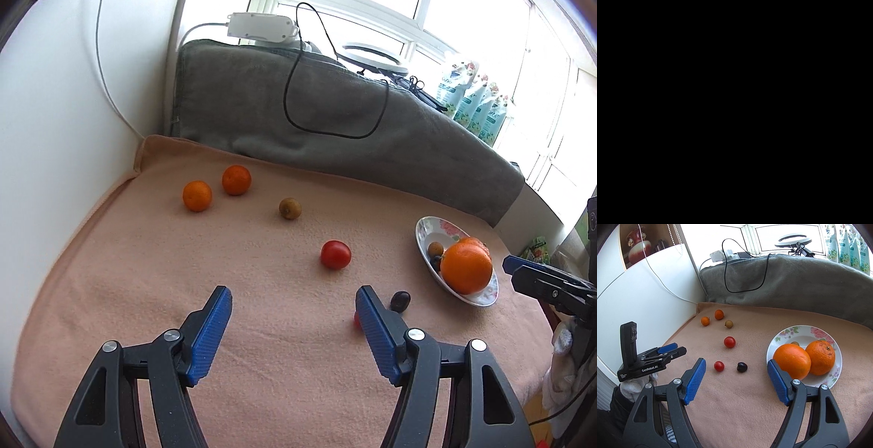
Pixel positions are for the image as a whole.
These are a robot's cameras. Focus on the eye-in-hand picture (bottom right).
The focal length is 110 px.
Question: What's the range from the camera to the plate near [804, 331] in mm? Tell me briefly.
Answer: About 234 millimeters.

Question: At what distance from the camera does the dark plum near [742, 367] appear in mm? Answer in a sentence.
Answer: The camera is 227 millimeters from the dark plum near [742, 367].

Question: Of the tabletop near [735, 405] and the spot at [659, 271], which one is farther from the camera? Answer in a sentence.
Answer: The spot at [659, 271], it's more distant.

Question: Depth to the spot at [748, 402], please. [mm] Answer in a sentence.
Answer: I'd say 174 millimeters.

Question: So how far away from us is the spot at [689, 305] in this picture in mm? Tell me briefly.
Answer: 485 millimeters or so.

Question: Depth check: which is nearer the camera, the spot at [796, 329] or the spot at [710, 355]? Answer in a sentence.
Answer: The spot at [796, 329] sits closer.

